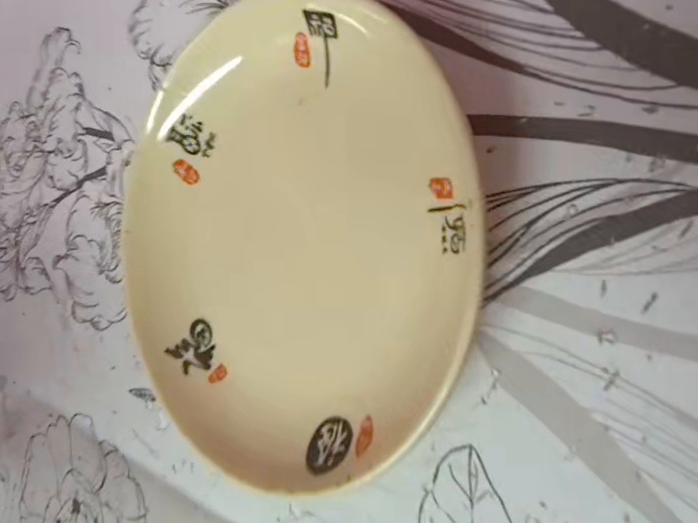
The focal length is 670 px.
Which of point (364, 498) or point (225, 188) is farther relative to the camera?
point (225, 188)

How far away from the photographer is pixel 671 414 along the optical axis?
16.3cm

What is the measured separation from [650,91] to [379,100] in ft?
0.249

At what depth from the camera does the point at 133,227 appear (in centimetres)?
25.5

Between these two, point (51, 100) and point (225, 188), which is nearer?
point (225, 188)

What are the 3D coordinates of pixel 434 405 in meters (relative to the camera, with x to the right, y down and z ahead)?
(0.021, 0.034, 0.183)

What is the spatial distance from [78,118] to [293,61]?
5.52 inches

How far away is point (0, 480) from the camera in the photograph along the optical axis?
35.0cm

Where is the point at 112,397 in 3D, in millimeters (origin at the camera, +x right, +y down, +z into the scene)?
(-105, 54, 292)

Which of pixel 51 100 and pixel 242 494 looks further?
pixel 51 100

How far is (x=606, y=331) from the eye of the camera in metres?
0.171

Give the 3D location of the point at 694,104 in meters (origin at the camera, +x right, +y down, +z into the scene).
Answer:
(0.079, -0.035, 0.159)

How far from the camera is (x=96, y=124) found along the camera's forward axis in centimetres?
30.1

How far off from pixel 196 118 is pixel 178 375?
0.296ft

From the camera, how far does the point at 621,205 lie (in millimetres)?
168

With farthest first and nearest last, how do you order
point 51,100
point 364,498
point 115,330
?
1. point 51,100
2. point 115,330
3. point 364,498

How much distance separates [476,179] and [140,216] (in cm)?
14.1

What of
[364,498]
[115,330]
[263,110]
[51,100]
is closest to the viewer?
[364,498]

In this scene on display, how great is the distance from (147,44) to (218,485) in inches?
6.77

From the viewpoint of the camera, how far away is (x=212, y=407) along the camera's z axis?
24.2 centimetres

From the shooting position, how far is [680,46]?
16.0 centimetres

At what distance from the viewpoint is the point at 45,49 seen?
329mm
